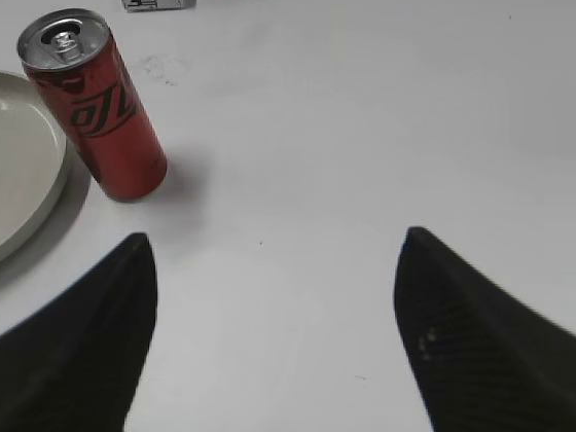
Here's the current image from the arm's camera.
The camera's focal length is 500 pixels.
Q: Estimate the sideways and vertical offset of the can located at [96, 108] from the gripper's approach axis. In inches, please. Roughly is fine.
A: left by 4 inches, then down by 1 inch
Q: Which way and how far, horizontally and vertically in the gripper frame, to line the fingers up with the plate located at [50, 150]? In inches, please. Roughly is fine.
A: left by 7 inches, then down by 3 inches
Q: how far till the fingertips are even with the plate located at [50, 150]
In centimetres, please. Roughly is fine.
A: around 29 centimetres
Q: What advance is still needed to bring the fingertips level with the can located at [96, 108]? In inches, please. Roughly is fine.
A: around 8 inches
